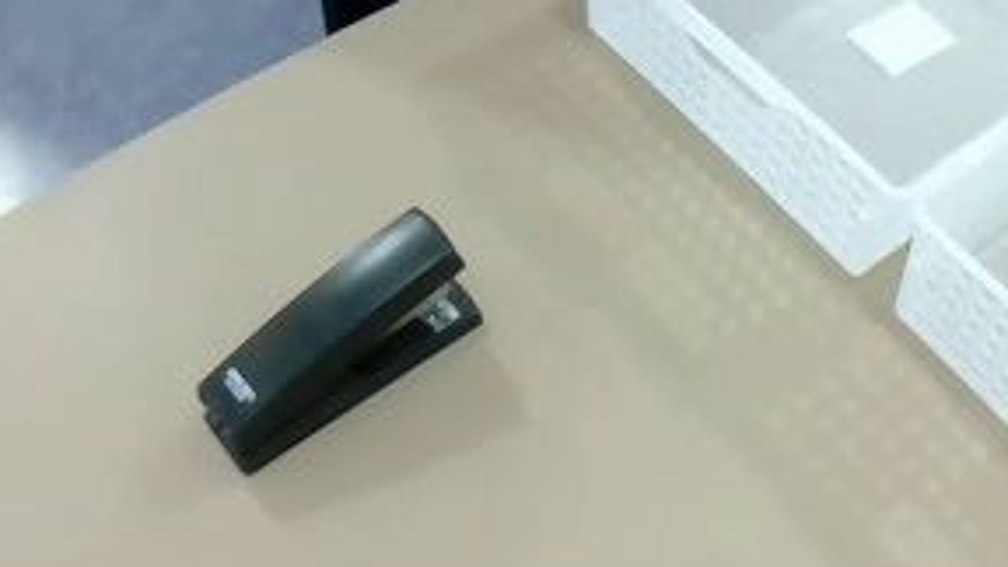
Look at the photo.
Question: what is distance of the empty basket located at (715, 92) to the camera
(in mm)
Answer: about 557 mm

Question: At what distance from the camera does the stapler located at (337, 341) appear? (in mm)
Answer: about 474 mm

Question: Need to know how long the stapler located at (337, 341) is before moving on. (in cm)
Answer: about 11.6 cm

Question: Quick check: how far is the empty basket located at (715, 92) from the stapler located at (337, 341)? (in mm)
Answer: about 208 mm

